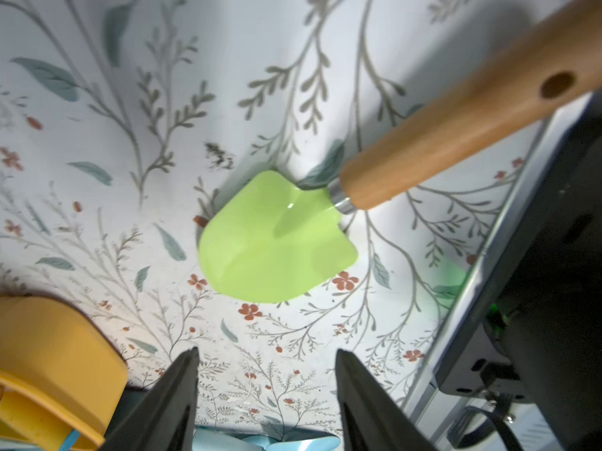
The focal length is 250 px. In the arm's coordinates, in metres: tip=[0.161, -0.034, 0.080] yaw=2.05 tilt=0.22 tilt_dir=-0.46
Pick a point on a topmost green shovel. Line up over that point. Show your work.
Topmost green shovel: pixel (276, 246)
Where the gripper would land: (291, 244)
Error right in the picture ≈ -0.009 m
Error up in the picture ≈ -0.004 m
Picture right, in the arm's axes = (cos(yaw), sin(yaw)) = (cos(2.05), sin(2.05)) = (-0.461, 0.887)
Picture up, in the arm's axes = (-sin(yaw), cos(yaw)) = (-0.887, -0.461)
Move = error right × picture right + error up × picture up = -0.009 × (-0.461, 0.887) + (-0.004) × (-0.887, -0.461) = (0.008, -0.006) m
Target = tip + move = (0.161, -0.034) + (0.008, -0.006) = (0.169, -0.040) m
Length of the move = √(0.008² + (-0.006)²) = 0.010 m
Lined up to begin with (within 0.02 m)? 0.010 < 0.02, so yes
